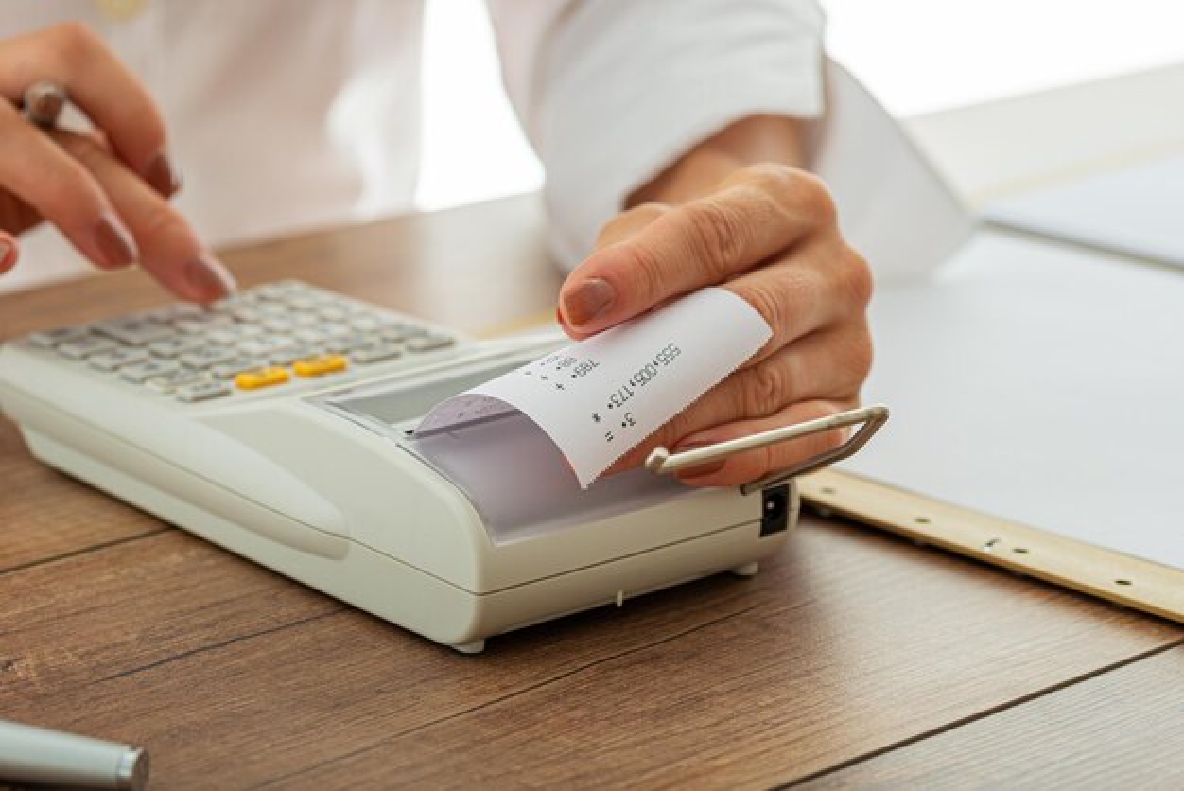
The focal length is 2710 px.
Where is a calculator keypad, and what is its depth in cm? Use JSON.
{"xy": [244, 341], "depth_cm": 80.5}
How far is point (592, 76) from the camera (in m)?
1.025
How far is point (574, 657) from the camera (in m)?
0.681
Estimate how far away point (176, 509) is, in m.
0.752
